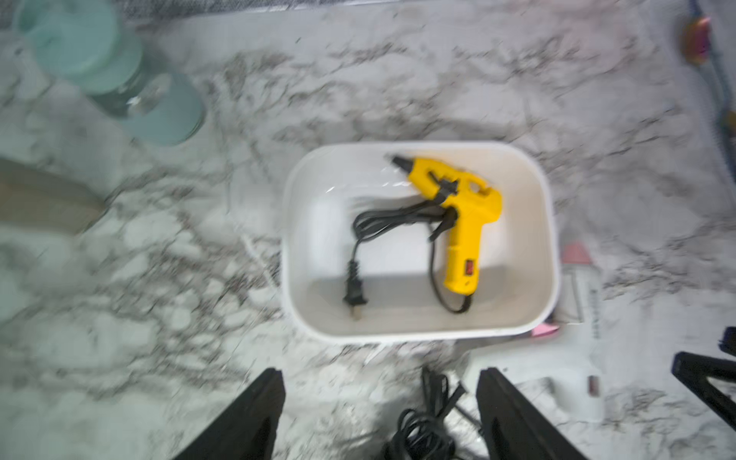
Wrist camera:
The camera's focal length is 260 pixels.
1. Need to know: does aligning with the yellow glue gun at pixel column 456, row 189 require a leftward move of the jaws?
No.
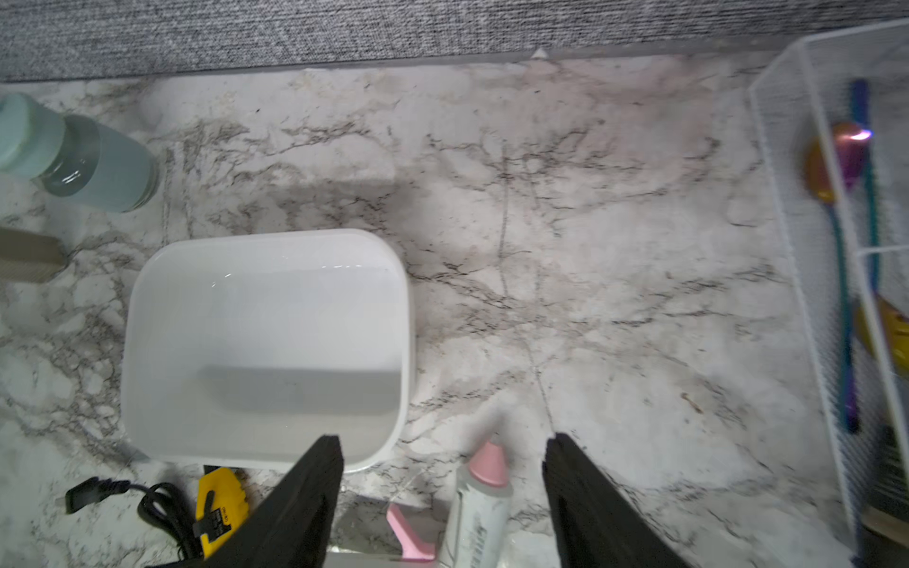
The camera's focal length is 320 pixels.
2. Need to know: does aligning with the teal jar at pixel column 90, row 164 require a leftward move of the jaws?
Yes.
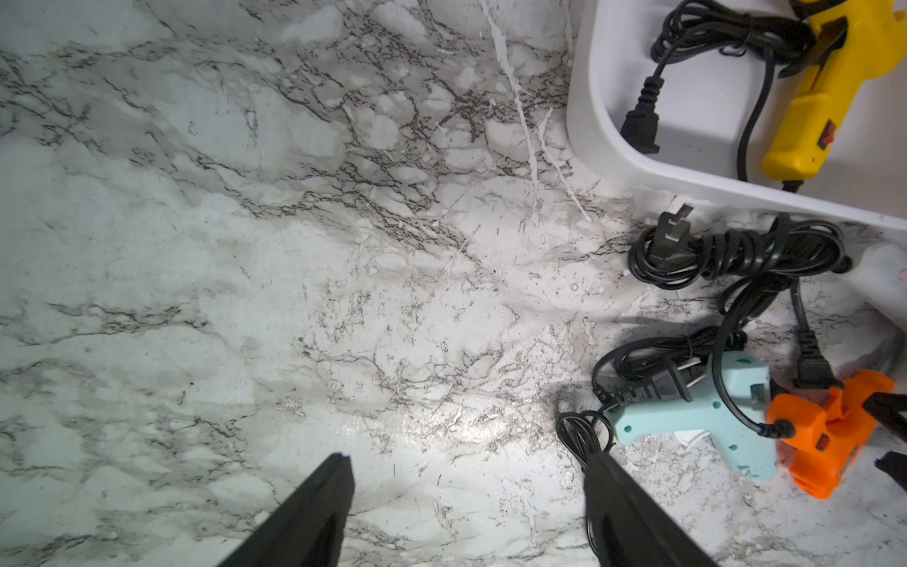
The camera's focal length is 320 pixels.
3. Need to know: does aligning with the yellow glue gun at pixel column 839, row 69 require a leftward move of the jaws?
No.
